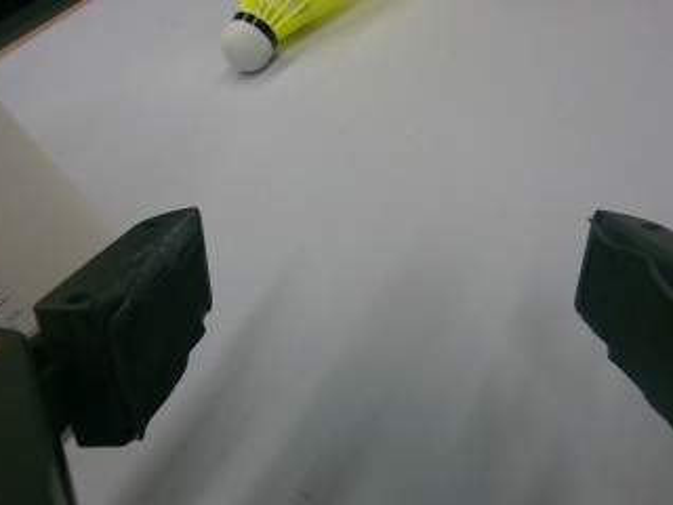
1. delta depth point (617,158) vs point (320,436)?
(A) 1.3 inches
(B) 2.6 inches
(C) 5.1 inches
(A) 1.3 inches
2. how far between point (665,89) and point (488,329)
(A) 2.5 inches
(B) 1.7 inches
(C) 3.6 inches
(D) 5.1 inches
(D) 5.1 inches
3. What's the camera depth reading for point (665,89)?
(A) 3.2 inches
(B) 6.8 inches
(B) 6.8 inches
4. What depth does the camera see point (488,329) at?
(A) 21.1 inches
(B) 5.1 inches
(C) 10.4 inches
(B) 5.1 inches
5. Camera distance of point (322,430)?
(A) 4.9 inches
(B) 2.4 inches
(C) 20.0 inches
(D) 9.9 inches
(A) 4.9 inches
6. Tell me if point (404,99) is nearer to the camera than 4 inches.
(A) Yes
(B) No
(B) No
